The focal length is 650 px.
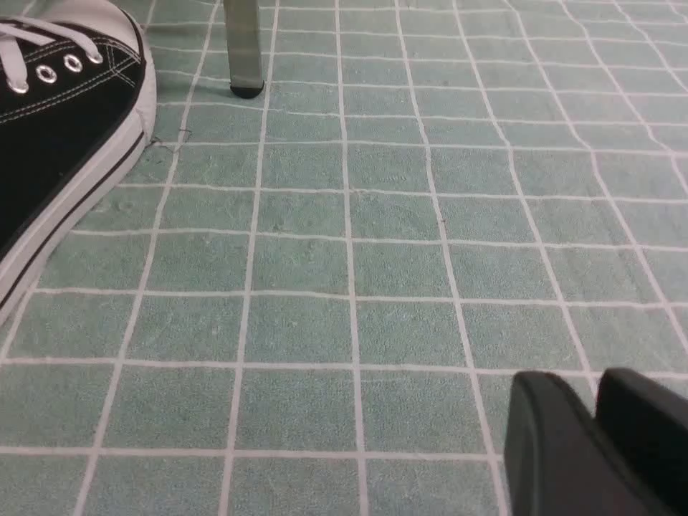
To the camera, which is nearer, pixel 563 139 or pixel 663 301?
pixel 663 301

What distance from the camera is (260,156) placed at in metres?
0.396

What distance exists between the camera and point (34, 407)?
0.256 metres

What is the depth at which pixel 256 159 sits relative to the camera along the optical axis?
1.289 feet

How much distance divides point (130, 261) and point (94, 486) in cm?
12.0

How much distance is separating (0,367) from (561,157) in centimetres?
33.3

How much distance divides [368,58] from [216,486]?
0.359 meters

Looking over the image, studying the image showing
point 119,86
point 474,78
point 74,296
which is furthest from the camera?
point 474,78

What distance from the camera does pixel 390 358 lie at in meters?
0.287

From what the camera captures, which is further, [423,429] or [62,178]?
[62,178]

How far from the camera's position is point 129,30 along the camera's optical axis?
391 mm

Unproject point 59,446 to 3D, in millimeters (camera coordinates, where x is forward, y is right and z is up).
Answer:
(245, -109, -72)

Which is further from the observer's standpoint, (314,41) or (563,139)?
(314,41)

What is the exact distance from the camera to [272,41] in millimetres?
512

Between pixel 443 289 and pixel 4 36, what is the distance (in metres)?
0.254

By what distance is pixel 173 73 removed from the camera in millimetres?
466

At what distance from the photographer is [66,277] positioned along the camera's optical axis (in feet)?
1.017

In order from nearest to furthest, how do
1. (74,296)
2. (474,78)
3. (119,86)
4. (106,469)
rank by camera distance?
(106,469) < (74,296) < (119,86) < (474,78)

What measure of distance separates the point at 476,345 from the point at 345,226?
0.325 feet

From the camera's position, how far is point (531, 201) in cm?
37.8

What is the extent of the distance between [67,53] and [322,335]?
203 millimetres

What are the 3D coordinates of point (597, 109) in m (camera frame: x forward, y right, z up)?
(0.461, 0.175, 0.103)

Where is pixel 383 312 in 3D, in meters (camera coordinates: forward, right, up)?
(0.306, 0.018, -0.026)
